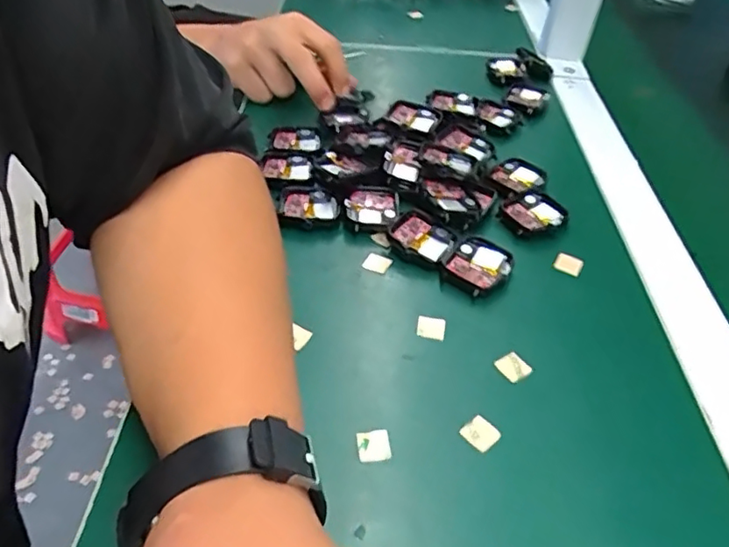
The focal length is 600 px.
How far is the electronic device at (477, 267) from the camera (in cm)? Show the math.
Edges: (452, 251), (505, 283)
True size ≈ 4.0 cm
Size in the image = √((505 − 452)² + (283 − 251)²) = 62 px
Depth = focal length × true size ÷ size in the image = 600 × 4.0 ÷ 62 = 38.7 cm
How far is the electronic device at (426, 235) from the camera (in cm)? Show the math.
Edges: (395, 222), (444, 257)
True size ≈ 4.1 cm
Size in the image = √((444 − 395)² + (257 − 222)²) = 60 px
Depth = focal length × true size ÷ size in the image = 600 × 4.1 ÷ 60 = 41.0 cm
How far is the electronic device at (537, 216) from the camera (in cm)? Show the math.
Edges: (499, 217), (565, 209)
True size ≈ 4.8 cm
Size in the image = √((565 − 499)² + (217 − 209)²) = 66 px
Depth = focal length × true size ÷ size in the image = 600 × 4.8 ÷ 66 = 43.6 cm
